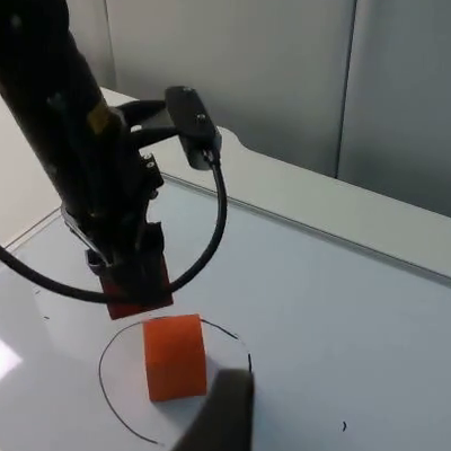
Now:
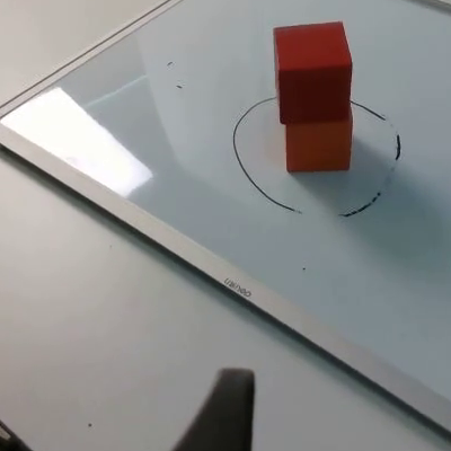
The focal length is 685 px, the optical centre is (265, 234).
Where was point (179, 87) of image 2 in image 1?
[47, 317]
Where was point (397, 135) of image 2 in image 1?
[248, 354]
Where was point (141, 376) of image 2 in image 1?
out of view
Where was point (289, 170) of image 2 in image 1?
[151, 400]
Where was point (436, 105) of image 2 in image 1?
[281, 321]
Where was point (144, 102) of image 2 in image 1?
[13, 336]
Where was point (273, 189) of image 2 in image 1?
[137, 421]
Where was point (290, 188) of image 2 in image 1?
[153, 419]
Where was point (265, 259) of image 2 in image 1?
out of view
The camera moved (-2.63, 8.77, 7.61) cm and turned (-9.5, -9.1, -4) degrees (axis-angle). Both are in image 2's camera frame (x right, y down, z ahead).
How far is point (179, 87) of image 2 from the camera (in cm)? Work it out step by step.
Same point in image 1: (47, 317)
Lens distortion: small
Corrected for the turn = (47, 317) rotated by (9.5, 9.1, 4) degrees = (162, 191)
Parallax in y = 191 - 87 = 104 px
Pixels from centre = 191 - 234 = -43 px
Depth = (focal length · move down - pixels from centre · move ahead) / parallax = (685 · 8.77 - (-43) · 7.61) / 104 = (6007.45 - (-327.23)) / 104 = 6334.68 / 104 = 60.9 cm
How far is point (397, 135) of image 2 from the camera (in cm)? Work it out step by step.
Same point in image 1: (248, 354)
Lens distortion: small
Corrected for the turn = (248, 354) rotated by (9.5, 9.1, 4) degrees = (353, 242)
Parallax in y = 242 - 135 = 107 px
Pixels from centre = 242 - 234 = 8 px
Depth = (focal length · move down - pixels from centre · move ahead) / parallax = (685 · 8.77 - 8 · 7.61) / 107 = (6007.45 - 60.88) / 107 = 5946.57 / 107 = 55.6 cm
